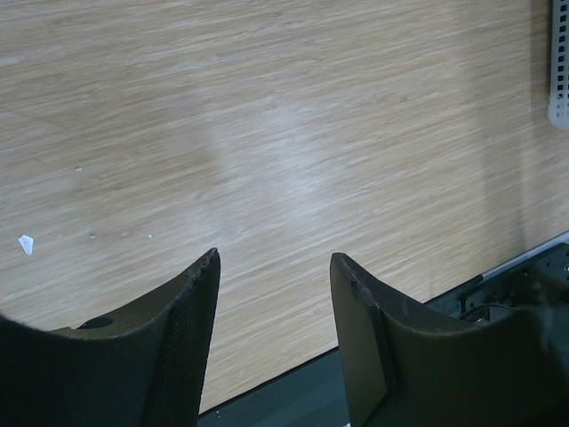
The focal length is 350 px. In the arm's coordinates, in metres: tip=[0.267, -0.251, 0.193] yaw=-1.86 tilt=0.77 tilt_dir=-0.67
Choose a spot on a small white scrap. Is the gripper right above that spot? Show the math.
Small white scrap: pixel (27, 242)
Where the gripper would land: (211, 202)
Gap right in the picture ≈ -0.145 m
Gap up in the picture ≈ -0.025 m
Picture right, in the arm's axes = (cos(yaw), sin(yaw)) = (cos(-1.86), sin(-1.86)) = (-0.285, -0.958)
Picture up, in the arm's axes = (-sin(yaw), cos(yaw)) = (0.958, -0.285)
Move = gap right × picture right + gap up × picture up = -0.145 × (-0.285, -0.958) + (-0.025) × (0.958, -0.285) = (0.017, 0.146) m
New position = tip + move = (0.267, -0.251) + (0.017, 0.146) = (0.284, -0.105) m
Length of the move = √(0.017² + 0.146²) = 0.147 m
Lined up (within 0.02 m)? 0.147 ≥ 0.02, so no
